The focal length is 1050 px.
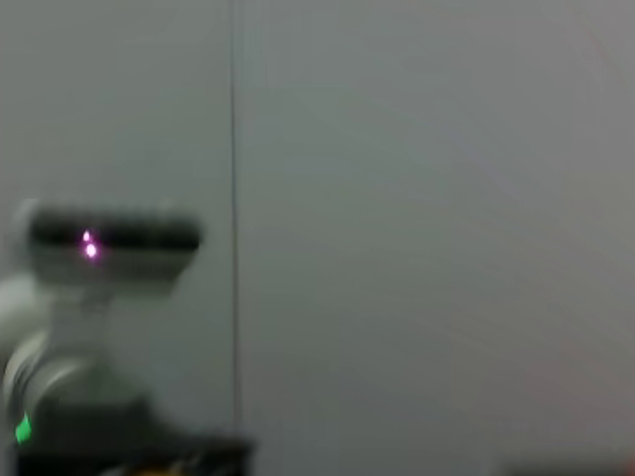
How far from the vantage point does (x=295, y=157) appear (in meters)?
0.78

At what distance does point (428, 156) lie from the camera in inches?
31.71

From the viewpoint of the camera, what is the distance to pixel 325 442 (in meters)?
0.78

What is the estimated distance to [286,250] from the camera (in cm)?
77.5

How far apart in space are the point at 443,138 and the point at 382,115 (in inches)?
1.97

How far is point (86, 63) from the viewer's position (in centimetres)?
74.6

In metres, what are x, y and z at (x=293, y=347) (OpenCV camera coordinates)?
(-0.017, 0.081, 0.773)

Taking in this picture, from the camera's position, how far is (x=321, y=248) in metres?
0.78

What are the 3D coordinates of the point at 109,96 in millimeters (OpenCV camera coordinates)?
(-148, -101, 749)

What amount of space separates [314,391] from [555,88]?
0.976 ft

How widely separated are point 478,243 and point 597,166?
4.45 inches

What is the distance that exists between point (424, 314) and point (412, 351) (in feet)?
0.10

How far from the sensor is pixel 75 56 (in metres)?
0.74

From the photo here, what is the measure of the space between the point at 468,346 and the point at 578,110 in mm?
201

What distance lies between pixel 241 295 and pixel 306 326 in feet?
0.18

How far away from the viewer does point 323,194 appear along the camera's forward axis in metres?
0.78

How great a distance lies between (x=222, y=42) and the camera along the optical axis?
772mm

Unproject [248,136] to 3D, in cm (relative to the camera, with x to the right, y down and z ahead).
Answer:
(-5.0, -7.4, 77.3)

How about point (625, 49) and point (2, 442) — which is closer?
point (2, 442)
